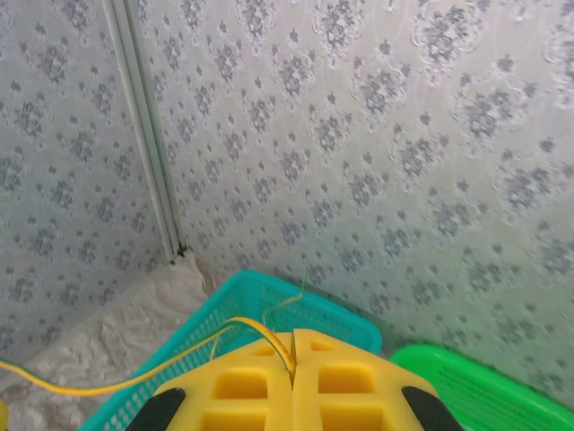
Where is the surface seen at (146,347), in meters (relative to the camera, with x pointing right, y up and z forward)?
(-0.246, -0.227, 0.604)

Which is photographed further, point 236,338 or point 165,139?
point 165,139

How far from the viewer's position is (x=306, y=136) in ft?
1.596

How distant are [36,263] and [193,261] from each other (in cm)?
28.9

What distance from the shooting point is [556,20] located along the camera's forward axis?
0.287m

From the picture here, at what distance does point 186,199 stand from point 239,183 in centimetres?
17.8

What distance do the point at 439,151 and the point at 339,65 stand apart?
0.153 m

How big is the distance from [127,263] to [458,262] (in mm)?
640

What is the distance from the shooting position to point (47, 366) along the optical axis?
571mm

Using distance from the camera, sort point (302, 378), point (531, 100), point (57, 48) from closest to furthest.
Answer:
point (302, 378), point (531, 100), point (57, 48)

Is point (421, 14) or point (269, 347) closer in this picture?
point (269, 347)

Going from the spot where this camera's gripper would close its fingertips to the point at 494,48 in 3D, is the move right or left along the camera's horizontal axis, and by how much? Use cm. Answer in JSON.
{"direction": "right", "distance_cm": 18.8}

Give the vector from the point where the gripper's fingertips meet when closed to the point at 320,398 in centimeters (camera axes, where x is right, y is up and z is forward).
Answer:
(0.5, 0.4, -3.2)

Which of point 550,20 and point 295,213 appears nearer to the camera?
point 550,20

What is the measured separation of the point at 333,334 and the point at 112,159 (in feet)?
1.627

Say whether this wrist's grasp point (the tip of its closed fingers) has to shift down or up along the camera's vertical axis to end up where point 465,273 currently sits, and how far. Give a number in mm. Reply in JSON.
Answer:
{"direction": "down", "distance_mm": 38}

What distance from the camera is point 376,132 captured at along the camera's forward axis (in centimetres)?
42.4

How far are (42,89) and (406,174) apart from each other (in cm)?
52.8

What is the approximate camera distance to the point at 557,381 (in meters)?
0.445

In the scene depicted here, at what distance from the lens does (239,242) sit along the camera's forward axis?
70.4cm

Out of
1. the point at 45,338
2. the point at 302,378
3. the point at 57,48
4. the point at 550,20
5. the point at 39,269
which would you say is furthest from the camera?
the point at 45,338

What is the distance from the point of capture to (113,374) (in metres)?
0.561

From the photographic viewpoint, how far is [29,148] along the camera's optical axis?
1.699ft

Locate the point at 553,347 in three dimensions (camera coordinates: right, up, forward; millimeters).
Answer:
(326, -162, 426)

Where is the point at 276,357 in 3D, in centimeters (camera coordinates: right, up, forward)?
(-0.3, -3.1, 7.7)

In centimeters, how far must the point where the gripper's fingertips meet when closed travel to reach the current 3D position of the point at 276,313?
52.9

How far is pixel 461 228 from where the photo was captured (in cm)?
42.1
